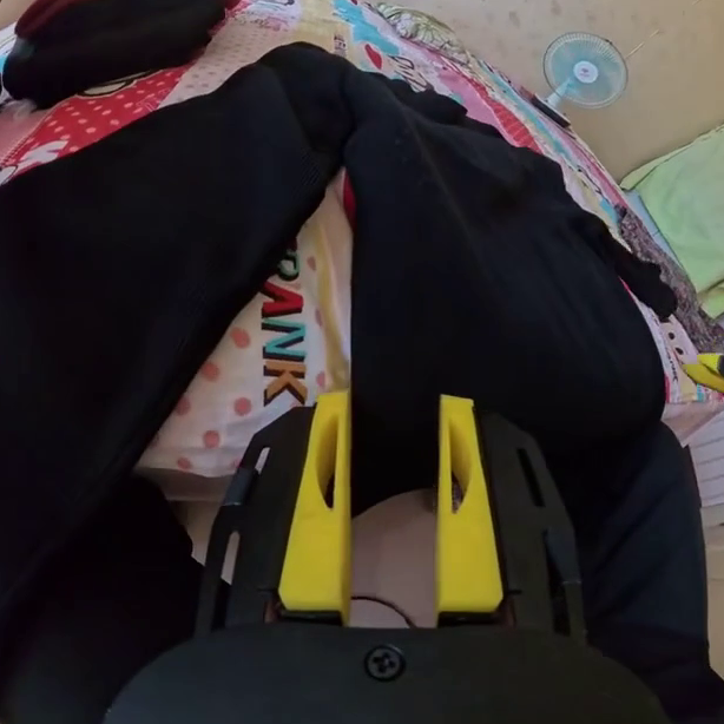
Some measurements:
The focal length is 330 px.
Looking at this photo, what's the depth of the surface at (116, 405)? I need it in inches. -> 4.1
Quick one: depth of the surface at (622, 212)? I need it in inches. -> 26.9
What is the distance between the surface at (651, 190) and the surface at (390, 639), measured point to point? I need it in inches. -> 96.3
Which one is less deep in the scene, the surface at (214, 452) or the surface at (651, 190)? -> surface at (214, 452)
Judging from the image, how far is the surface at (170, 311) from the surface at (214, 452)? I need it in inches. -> 2.4
